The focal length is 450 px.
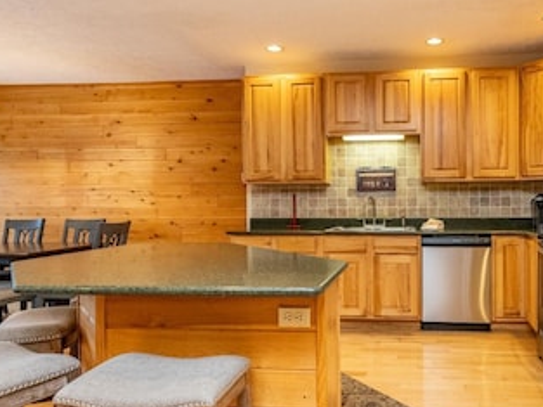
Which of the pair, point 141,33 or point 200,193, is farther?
point 200,193

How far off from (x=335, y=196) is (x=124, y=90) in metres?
2.79

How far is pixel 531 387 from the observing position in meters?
2.46

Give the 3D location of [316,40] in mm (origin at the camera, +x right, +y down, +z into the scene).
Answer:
(416, -1369, 3853)

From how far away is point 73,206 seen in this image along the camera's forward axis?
593 cm

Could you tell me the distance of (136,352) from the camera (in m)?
1.65

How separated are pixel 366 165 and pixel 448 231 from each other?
108cm

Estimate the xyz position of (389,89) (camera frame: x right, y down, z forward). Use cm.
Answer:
(112, -106, 409)

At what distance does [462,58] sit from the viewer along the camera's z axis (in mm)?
4054

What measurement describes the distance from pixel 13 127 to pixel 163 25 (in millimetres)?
3186

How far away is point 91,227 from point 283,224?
1820 millimetres

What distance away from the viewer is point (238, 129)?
5.29 m

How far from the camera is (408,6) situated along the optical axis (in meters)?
3.03

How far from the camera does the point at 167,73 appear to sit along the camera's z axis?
5.24m

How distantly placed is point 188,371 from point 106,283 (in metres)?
0.36

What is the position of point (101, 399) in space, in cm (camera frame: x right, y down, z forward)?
(-40, 49, 125)

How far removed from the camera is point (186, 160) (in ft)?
18.0

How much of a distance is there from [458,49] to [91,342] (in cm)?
359

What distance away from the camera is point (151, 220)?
5627 mm

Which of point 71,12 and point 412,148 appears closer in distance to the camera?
point 71,12

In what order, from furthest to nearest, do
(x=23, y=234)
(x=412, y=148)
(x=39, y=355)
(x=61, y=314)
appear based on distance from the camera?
1. (x=23, y=234)
2. (x=412, y=148)
3. (x=61, y=314)
4. (x=39, y=355)

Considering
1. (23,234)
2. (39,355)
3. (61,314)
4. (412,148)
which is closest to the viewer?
(39,355)
